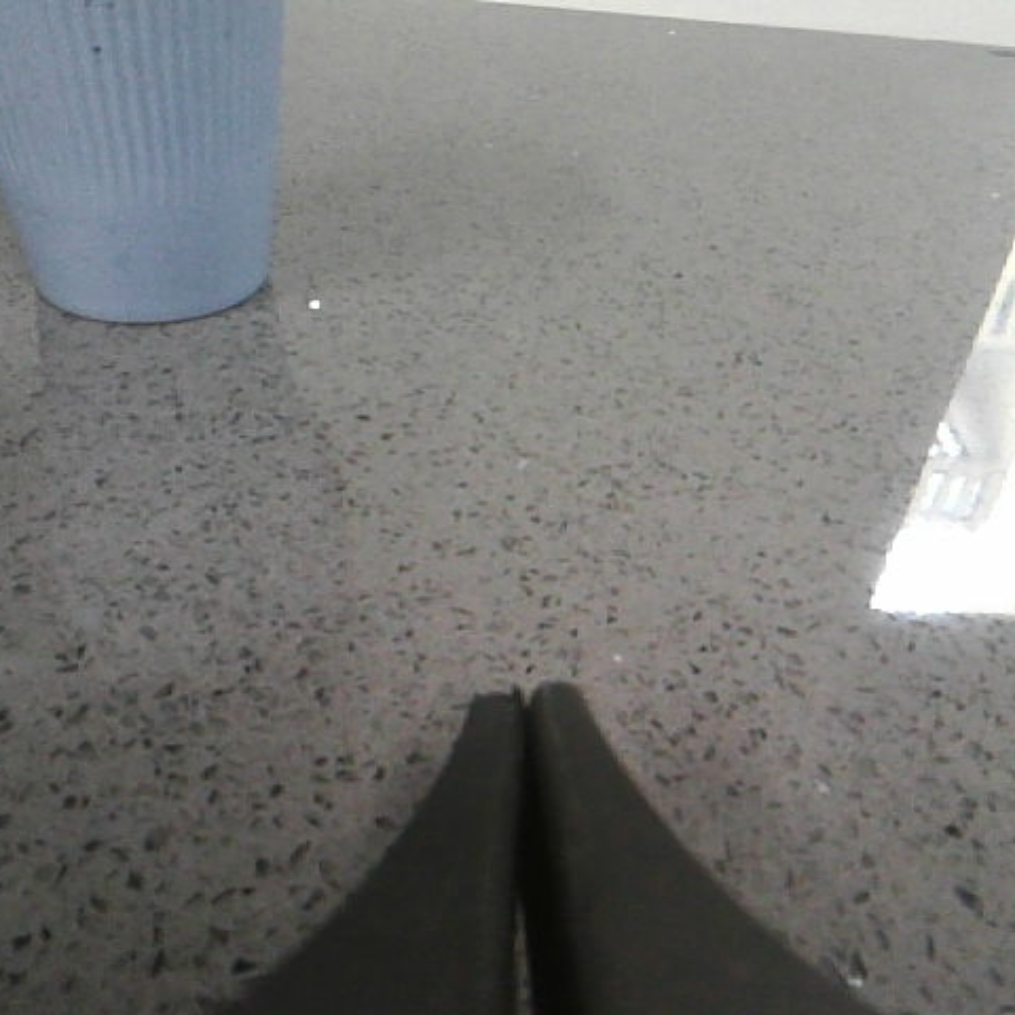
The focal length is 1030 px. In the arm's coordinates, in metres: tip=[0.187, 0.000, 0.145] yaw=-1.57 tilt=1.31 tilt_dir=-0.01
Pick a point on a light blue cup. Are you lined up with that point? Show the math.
Light blue cup: at (125, 115)
Going straight down, the gripper lands at: (529, 923)
Offset right in the image ≈ -0.082 m
Offset up in the image ≈ 0.139 m
Image right, in the arm's axes = (cos(yaw), sin(yaw)) = (cos(-1.57), sin(-1.57)) = (0.001, -1.000)
Image up, in the arm's axes = (-sin(yaw), cos(yaw)) = (1.000, 0.001)
Move = offset right × image right + offset up × image up = -0.082 × (0.001, -1.000) + 0.139 × (1.000, 0.001) = (0.139, 0.082) m
Target = tip + move = (0.187, 0.000) + (0.139, 0.082) = (0.326, 0.082) m
Distance to move = √(0.139² + 0.082²) = 0.161 m
Lined up (within 0.02 m)? 0.161 ≥ 0.02, so no
